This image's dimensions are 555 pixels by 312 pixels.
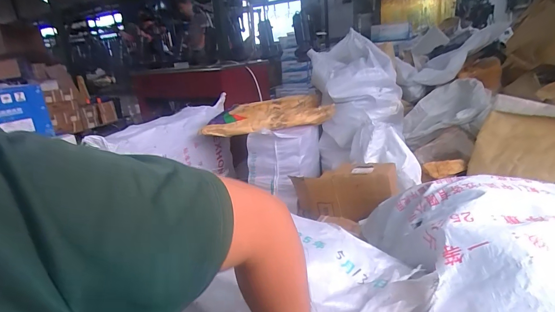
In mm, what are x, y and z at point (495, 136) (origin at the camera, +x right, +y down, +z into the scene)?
(932, -83, 1375)

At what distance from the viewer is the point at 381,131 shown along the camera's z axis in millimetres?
1419

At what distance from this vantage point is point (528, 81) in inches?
66.94

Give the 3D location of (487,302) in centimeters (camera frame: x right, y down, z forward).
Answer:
(28.9, 20.1, 44.1)

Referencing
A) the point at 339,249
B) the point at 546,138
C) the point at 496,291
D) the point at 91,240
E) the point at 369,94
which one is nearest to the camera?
the point at 91,240

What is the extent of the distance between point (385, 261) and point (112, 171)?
1.880 feet

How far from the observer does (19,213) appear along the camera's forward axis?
0.569 feet

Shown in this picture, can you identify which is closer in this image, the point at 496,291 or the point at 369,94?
the point at 496,291

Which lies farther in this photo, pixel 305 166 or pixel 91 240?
pixel 305 166

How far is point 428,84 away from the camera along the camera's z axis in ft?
6.073

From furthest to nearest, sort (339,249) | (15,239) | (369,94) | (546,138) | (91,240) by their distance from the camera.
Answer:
(369,94) → (546,138) → (339,249) → (91,240) → (15,239)

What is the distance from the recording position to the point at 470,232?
0.545m

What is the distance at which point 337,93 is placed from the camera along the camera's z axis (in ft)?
5.230

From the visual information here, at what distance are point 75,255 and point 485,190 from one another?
2.452ft

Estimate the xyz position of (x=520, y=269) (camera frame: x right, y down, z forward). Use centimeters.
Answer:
(34.4, 16.0, 45.4)

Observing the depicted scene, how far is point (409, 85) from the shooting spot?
187.0cm

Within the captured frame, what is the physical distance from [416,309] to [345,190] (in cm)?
78.6

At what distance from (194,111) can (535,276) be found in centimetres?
174.9

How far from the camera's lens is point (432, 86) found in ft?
6.029

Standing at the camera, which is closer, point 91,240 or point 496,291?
point 91,240

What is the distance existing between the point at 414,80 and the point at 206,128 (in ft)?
4.017

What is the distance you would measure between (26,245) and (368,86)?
1.542 meters

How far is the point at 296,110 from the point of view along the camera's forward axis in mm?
1566
